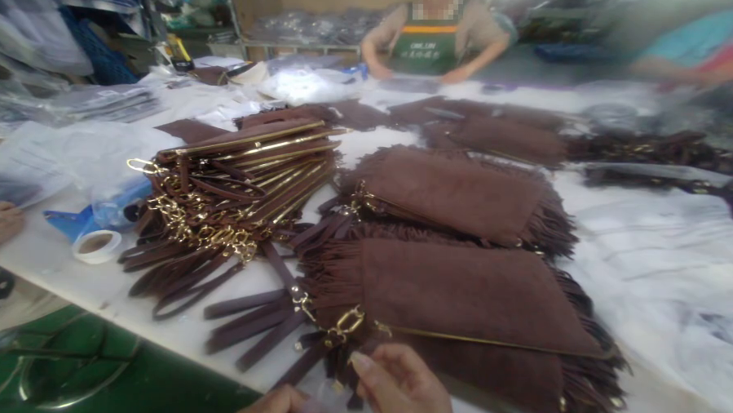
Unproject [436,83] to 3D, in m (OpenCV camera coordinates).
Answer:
(0.346, -0.821, 1.270)

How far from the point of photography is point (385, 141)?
858mm

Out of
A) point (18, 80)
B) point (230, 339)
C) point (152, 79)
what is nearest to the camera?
point (230, 339)

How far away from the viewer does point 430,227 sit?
53.7 cm

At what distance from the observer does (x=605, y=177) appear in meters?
0.780

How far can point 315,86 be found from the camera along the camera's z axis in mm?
936

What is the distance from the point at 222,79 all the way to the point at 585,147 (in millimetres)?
1509

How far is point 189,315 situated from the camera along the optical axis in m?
0.390

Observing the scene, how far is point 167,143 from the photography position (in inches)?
21.02

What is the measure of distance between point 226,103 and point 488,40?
1358 millimetres

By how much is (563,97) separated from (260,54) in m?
2.119

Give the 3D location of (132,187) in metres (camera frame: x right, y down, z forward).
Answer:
(-0.504, -0.050, 0.470)

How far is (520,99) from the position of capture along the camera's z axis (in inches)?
46.79

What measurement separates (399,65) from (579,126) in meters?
0.915

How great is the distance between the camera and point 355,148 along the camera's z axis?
2.637 ft

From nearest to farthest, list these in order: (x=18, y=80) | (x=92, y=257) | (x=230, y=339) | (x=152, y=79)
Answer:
(x=230, y=339) → (x=92, y=257) → (x=18, y=80) → (x=152, y=79)

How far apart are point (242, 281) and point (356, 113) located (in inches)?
34.42

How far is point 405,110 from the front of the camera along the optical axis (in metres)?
1.003

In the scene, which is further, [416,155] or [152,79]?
[152,79]

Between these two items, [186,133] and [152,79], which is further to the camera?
[152,79]

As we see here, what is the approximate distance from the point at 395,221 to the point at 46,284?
68.3 cm

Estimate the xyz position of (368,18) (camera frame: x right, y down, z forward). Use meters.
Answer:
(0.031, -1.954, 1.800)
